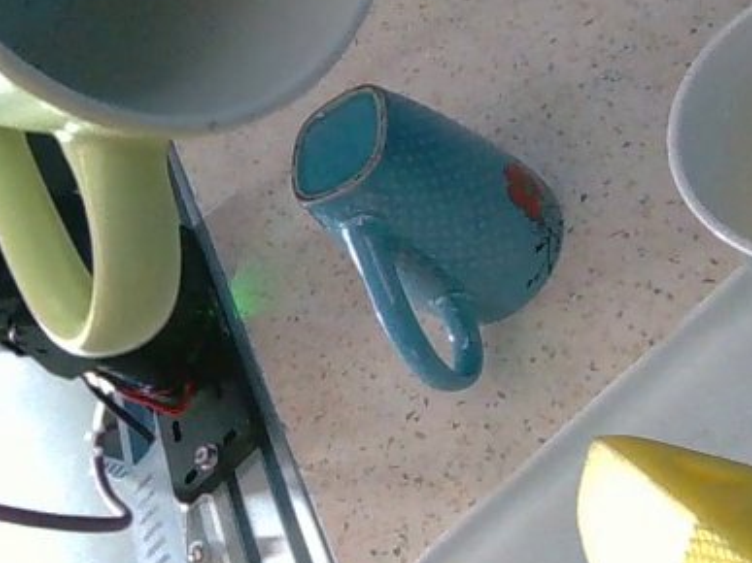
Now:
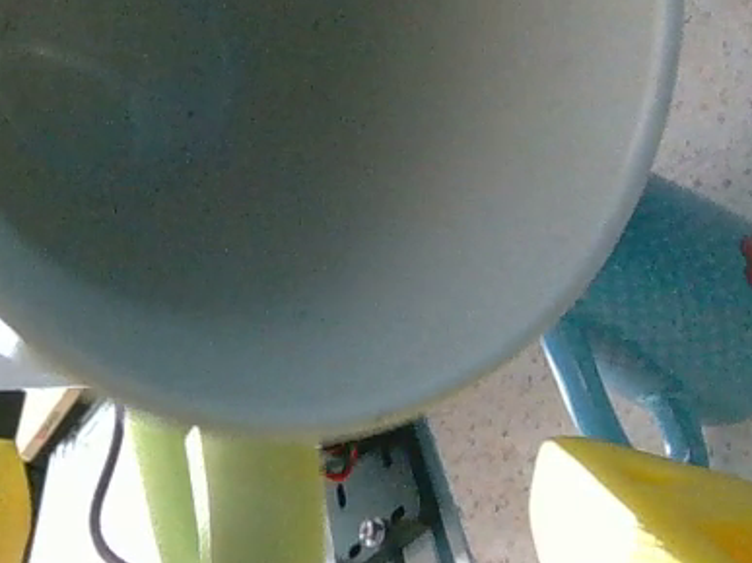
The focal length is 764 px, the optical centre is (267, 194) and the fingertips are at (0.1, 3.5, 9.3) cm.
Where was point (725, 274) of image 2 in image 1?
[493, 193]
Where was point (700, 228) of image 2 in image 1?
[475, 154]
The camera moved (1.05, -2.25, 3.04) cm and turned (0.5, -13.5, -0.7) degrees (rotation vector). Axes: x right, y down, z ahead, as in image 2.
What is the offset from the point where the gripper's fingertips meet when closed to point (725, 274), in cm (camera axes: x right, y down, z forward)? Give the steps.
Same point in image 1: (493, 193)
Lens distortion: small
With the camera's turn undone = (493, 193) rotated by (-0.5, 13.5, 0.7) degrees = (708, 204)
Disparity in y = 204 - 274 = -70 px
Pixels from centre = 204 - 194 = 10 px
Depth = (focal length × move down - pixels from centre × move ahead) / disparity = (764 × (-2.25) - 10 × 3.04) / (-70) = (-1719 - 30.4) / (-70) = -1749.4 / (-70) = 25.0 cm
Right of the camera ≈ 15.2 cm
Down from the camera ≈ 2.7 cm
Offset = (right, down, depth) - fingertips = (15.2, 2.7, 25.0) - (0.1, 3.5, 9.3) = (15.1, -0.8, 15.7) cm
If I closed now, would that point be between the fingertips? no
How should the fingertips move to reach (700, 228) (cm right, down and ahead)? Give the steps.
Same point in image 1: (475, 154)
Lens distortion: small
With the camera's turn undone = (475, 154) rotated by (-0.5, 13.5, 0.7) degrees = (686, 161)
Disparity in y = 161 - 228 = -67 px
Pixels from centre = 161 - 194 = -33 px
Depth = (focal length × move down - pixels from centre × move ahead) / disparity = (764 × (-2.25) - (-33) × 3.04) / (-67) = (-1719 - (-100.32)) / (-67) = -1618.68 / (-67) = 24.2 cm
Right of the camera ≈ 13.9 cm
Down from the camera ≈ 1.1 cm
Offset = (right, down, depth) - fingertips = (13.9, 1.1, 24.2) - (0.1, 3.5, 9.3) = (13.8, -2.4, 14.9) cm
If I closed now, would that point be between the fingertips? no
